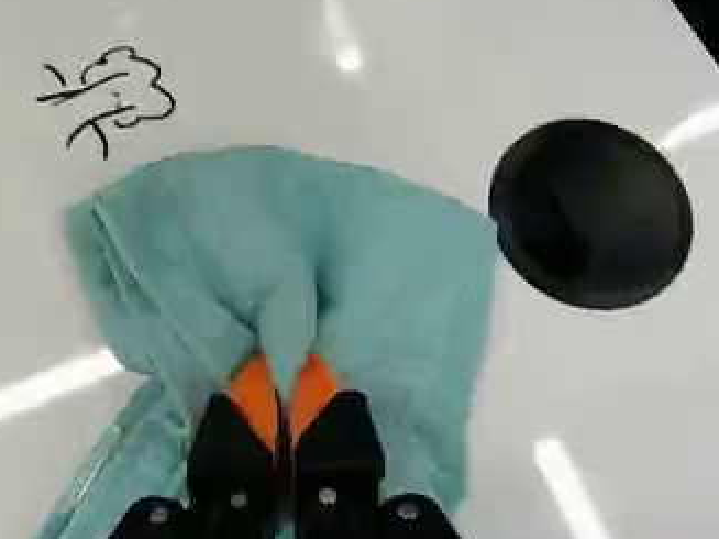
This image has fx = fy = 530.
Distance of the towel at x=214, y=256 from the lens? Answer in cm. Estimated at 20.4 cm.
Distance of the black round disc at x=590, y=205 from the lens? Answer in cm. Estimated at 23.5 cm.
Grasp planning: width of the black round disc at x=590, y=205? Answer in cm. 9.0 cm, roughly.
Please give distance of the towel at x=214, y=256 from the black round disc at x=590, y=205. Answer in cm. I get 16.8 cm.
